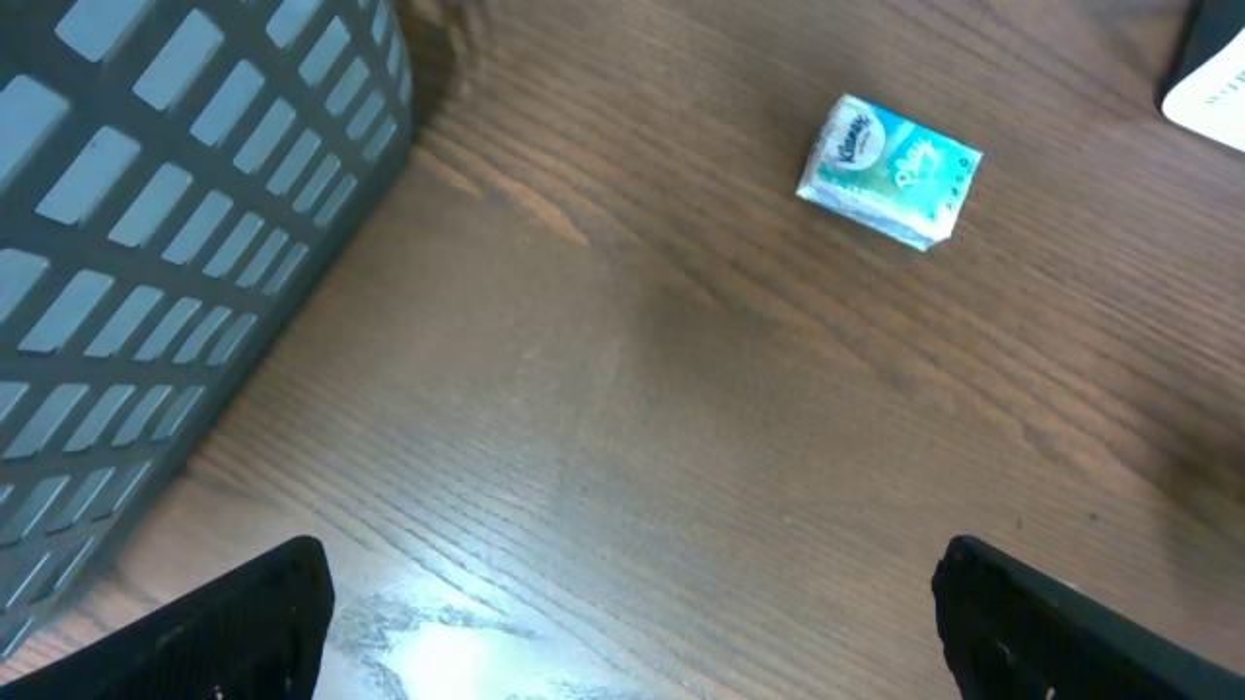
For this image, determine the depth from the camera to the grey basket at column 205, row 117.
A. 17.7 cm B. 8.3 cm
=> A.
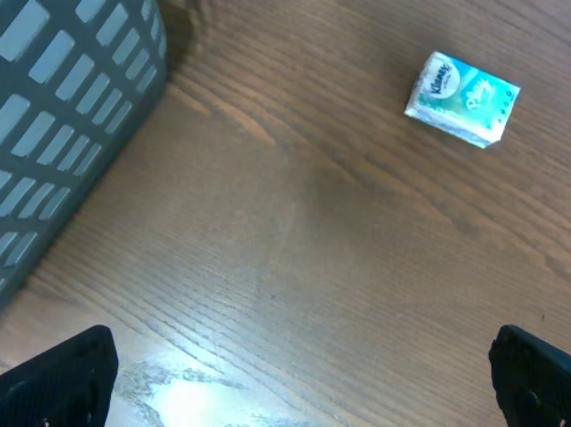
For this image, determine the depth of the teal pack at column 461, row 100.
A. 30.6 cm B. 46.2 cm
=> A.
